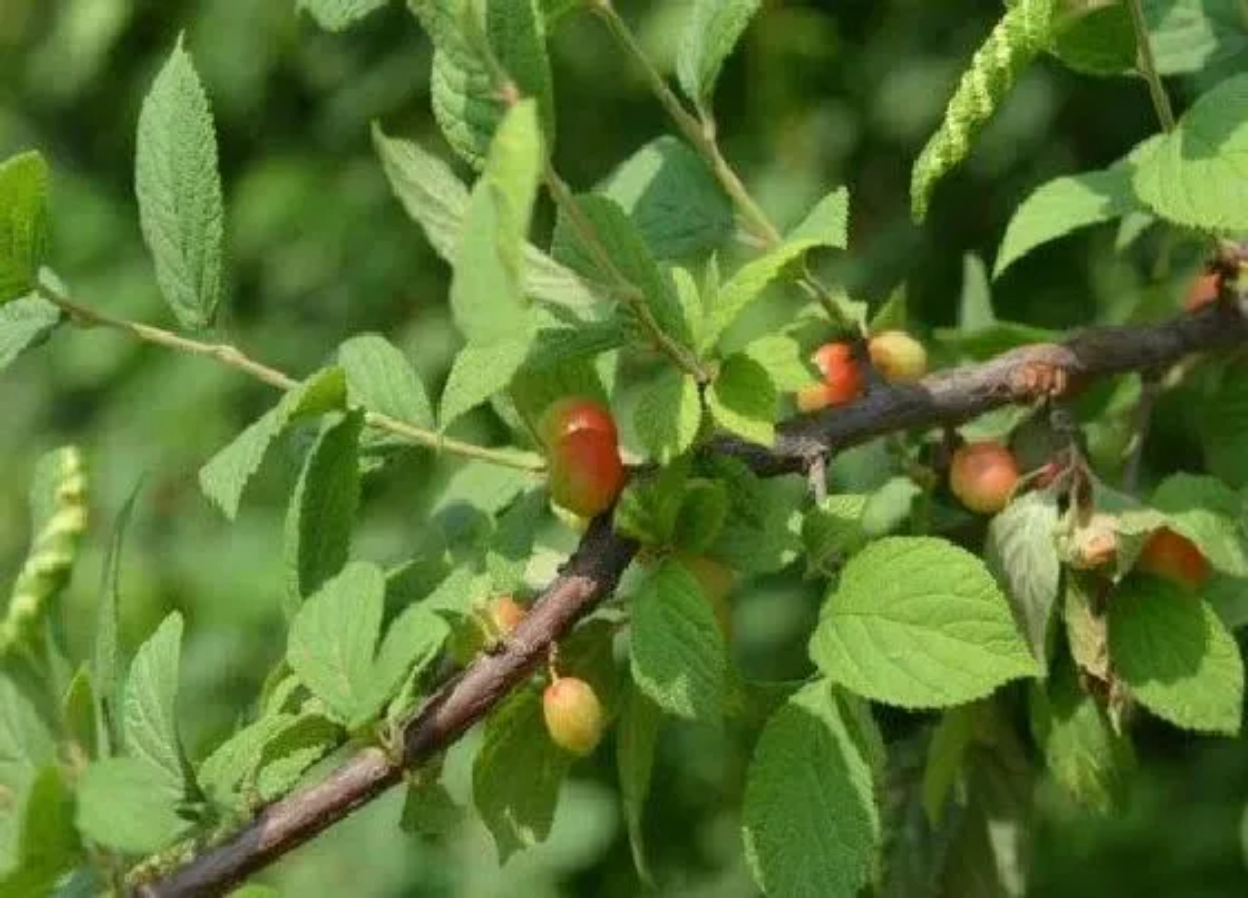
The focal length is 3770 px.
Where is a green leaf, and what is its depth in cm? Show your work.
Pixel: (181, 190)
Edge pixels: (179, 38), (192, 326)
Span in pixels = √((192 - 179)² + (326 - 38)²) = 288 px
Physical span ≈ 3.9 cm
Distance from the camera = focal length × physical span / span in pixels = 3770 × 3.9 / 288 = 51.1 cm
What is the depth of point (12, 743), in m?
0.46
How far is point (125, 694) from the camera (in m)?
0.49
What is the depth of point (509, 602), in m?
0.50
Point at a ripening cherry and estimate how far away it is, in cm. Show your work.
Pixel: (582, 455)
Edge pixels: (571, 397), (593, 513)
Span in pixels = √((593 - 571)² + (513 - 397)²) = 118 px
Physical span ≈ 1.5 cm
Distance from the camera = focal length × physical span / span in pixels = 3770 × 1.5 / 118 = 47.9 cm
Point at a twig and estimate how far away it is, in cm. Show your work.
Pixel: (286, 382)
Edge pixels: (41, 293), (535, 471)
Span in pixels = √((535 - 41)² + (471 - 293)²) = 525 px
Physical span ≈ 7.2 cm
Distance from the camera = focal length × physical span / span in pixels = 3770 × 7.2 / 525 = 51.7 cm
